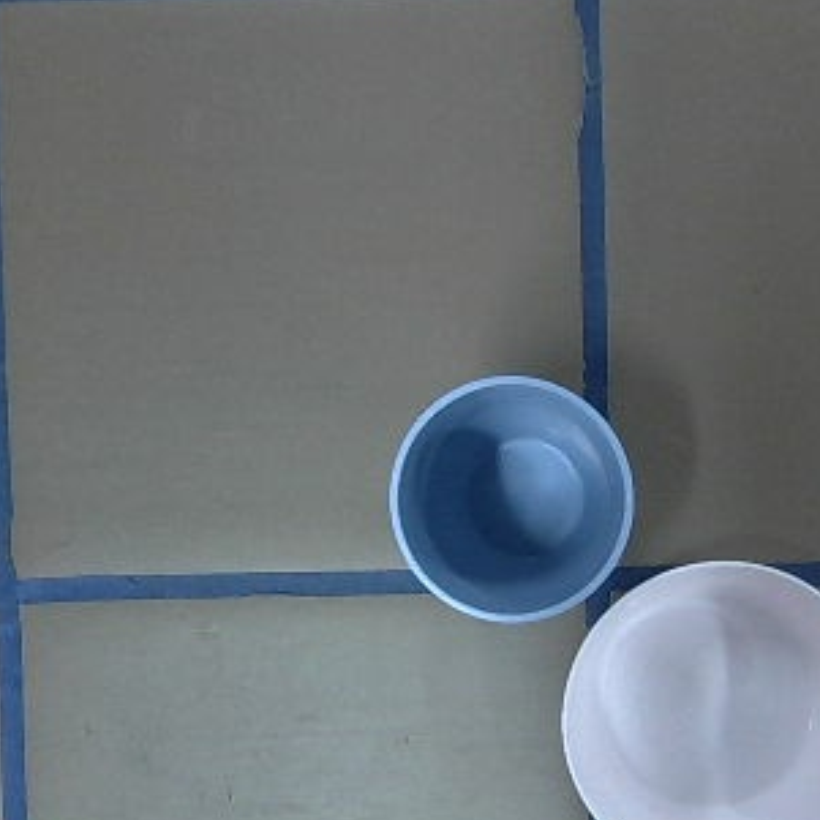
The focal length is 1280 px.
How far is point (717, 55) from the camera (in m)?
0.49
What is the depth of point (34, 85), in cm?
49.6
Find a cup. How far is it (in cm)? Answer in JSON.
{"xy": [513, 494], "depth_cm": 51.2}
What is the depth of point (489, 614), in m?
0.45
